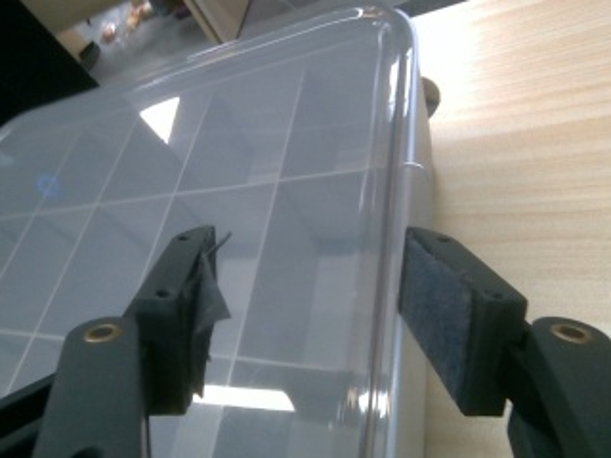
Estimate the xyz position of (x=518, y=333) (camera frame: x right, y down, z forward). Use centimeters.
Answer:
(3.7, 1.8, 7.6)

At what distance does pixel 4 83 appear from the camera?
1.004 m

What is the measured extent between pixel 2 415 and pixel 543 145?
9.13 inches

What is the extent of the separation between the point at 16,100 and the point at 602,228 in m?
1.267

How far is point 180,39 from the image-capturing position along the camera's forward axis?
1.586 m

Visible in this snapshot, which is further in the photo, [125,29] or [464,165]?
[125,29]

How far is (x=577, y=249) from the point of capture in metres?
0.182

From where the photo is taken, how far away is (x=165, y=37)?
1648mm

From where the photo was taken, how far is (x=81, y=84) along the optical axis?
110.1cm

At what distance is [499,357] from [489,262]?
0.125 meters

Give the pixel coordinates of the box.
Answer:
[182,191]

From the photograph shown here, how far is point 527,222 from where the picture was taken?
19.6cm

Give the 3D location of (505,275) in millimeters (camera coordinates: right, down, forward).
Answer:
(86, 20, 188)

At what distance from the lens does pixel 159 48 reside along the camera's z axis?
161.8 cm

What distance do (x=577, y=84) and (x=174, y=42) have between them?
1660 mm

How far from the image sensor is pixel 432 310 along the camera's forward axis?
0.296 ft

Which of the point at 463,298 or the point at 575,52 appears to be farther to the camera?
the point at 575,52

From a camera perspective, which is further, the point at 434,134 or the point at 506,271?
the point at 434,134
